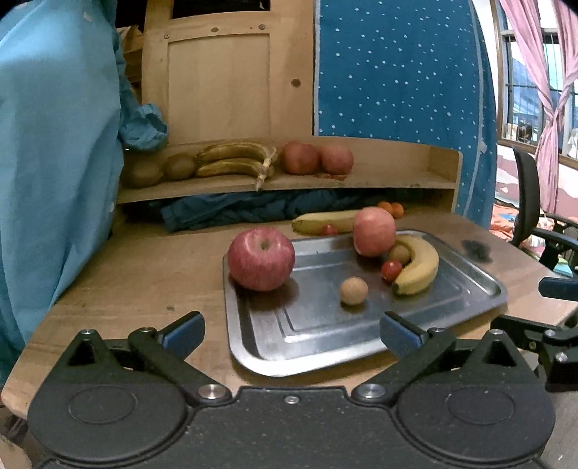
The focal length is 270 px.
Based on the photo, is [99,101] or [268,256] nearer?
[268,256]

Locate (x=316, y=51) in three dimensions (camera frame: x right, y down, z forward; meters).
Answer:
(0.051, -0.396, 0.436)

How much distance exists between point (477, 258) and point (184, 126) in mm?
561

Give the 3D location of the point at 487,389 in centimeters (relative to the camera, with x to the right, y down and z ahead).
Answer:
(5.0, 3.6, 4.8)

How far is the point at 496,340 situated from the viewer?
0.071 meters

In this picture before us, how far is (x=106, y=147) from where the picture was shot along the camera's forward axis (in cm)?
31.5

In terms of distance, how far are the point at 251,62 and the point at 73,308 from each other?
0.498m

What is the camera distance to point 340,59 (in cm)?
44.4

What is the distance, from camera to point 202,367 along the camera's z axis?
17.8 centimetres

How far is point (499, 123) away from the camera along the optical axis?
1948 mm

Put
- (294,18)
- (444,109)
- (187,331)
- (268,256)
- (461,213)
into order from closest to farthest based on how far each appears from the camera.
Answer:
(187,331) < (268,256) < (294,18) < (444,109) < (461,213)

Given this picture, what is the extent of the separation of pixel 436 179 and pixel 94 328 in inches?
24.30

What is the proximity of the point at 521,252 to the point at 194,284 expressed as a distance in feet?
1.644

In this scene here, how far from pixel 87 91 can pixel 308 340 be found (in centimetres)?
42.4

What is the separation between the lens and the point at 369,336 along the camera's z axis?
212 millimetres

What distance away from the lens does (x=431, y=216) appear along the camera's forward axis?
48.5 centimetres

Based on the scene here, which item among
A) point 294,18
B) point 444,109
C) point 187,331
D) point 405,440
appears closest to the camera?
point 405,440

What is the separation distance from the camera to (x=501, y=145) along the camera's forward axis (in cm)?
208.1

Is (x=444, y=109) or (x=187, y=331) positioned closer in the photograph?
(x=187, y=331)

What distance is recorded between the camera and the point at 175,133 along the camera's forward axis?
0.464 m

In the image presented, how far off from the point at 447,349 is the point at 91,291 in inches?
13.14

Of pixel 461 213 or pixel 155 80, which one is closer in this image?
pixel 155 80

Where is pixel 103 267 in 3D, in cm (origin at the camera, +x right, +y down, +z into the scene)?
(-25.3, 2.5, 30.0)
